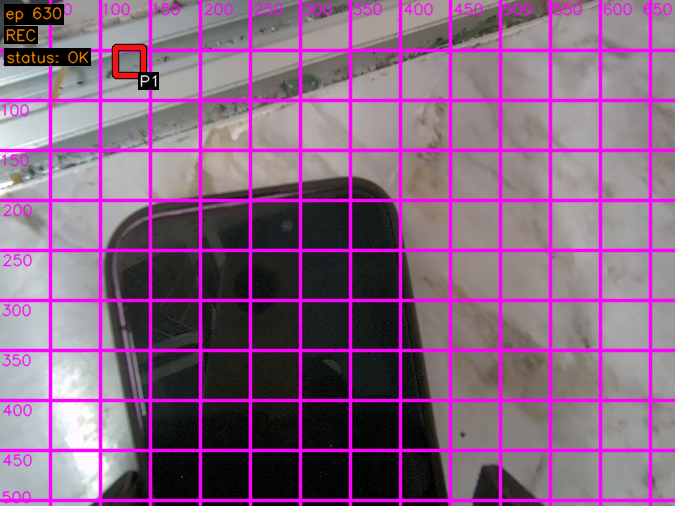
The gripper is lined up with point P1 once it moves 7 cm left and 9 cm up.
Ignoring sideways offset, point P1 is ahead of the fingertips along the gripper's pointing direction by 11 cm.
